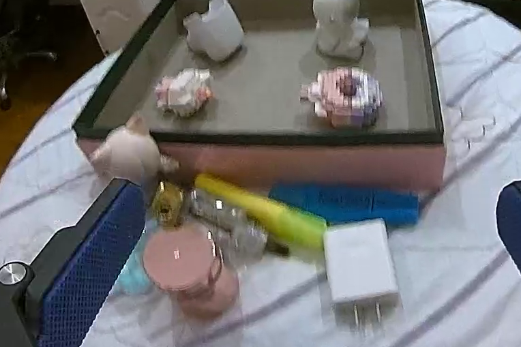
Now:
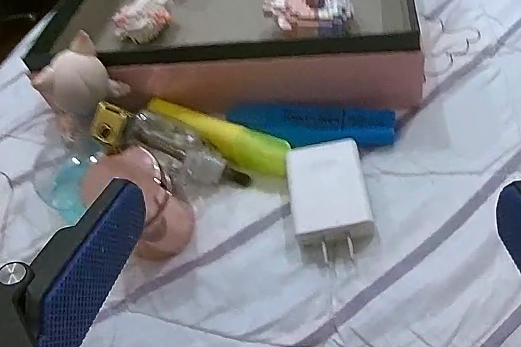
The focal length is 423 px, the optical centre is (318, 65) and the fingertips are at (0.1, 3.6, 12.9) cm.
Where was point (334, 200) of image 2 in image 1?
[365, 273]
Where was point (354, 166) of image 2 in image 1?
[382, 243]
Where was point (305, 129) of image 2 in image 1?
[340, 208]
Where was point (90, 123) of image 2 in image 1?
[149, 201]
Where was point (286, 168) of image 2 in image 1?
[323, 245]
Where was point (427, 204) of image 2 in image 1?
[444, 276]
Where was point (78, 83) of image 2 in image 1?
[135, 162]
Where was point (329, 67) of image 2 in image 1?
[361, 156]
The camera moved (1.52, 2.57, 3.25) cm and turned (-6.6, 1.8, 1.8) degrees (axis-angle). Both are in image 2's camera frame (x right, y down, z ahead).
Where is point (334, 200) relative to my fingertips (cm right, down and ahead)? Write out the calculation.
Same point in image 1: (365, 273)
Lens distortion: too large to triangulate
Depth ≈ 19.5 cm
Right of the camera ≈ 0.8 cm
Down from the camera ≈ 6.5 cm
From the fingertips = (right, down, depth) - fingertips = (0.8, 6.5, 19.5) - (0.1, 3.6, 12.9) = (0.7, 2.9, 6.6) cm
If I closed now, would that point be between the fingertips? no
